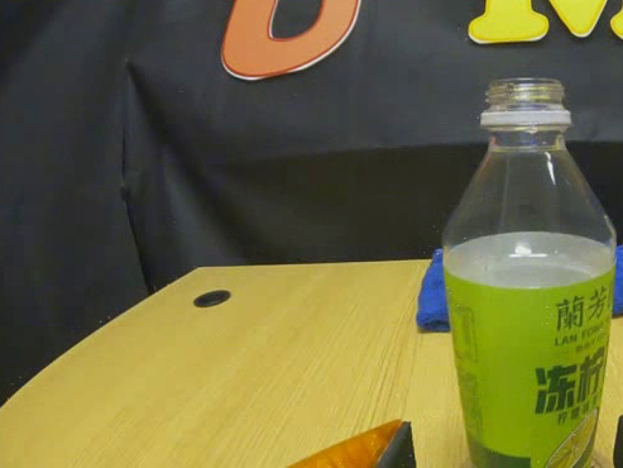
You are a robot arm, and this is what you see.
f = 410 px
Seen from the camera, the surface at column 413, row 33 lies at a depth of 48.5 centimeters.
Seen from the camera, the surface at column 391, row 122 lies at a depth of 51.9 centimeters.
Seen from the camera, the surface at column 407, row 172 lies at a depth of 52.7 centimeters.
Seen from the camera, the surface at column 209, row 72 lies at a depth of 66.5 centimeters.
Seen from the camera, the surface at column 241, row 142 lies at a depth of 64.3 centimeters.
